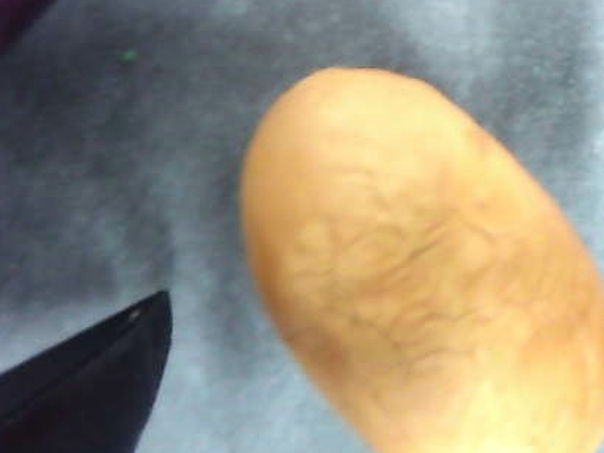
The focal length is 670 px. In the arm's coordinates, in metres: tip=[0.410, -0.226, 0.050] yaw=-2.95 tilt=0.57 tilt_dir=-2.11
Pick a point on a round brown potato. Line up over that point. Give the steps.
Round brown potato: pixel (427, 283)
Where the gripper would land: (400, 310)
Gap right in the image ≈ -0.006 m (measured parallel to the ground, though from here the point appears right of the landing spot)
Gap up in the image ≈ 0.007 m
Image right, in the arm's axes = (cos(yaw), sin(yaw)) = (cos(-2.95), sin(-2.95)) = (-0.982, -0.190)
Image up, in the arm's axes = (-sin(yaw), cos(yaw)) = (0.190, -0.982)
Move = gap right × image right + gap up × image up = -0.006 × (-0.982, -0.190) + 0.007 × (0.190, -0.982) = (0.007, -0.006) m
New position = tip + move = (0.410, -0.226) + (0.007, -0.006) = (0.417, -0.232) m
Distance to move = √(0.007² + (-0.006)²) = 0.009 m
Already lined up (within 0.02 m)? 0.009 < 0.02, so yes
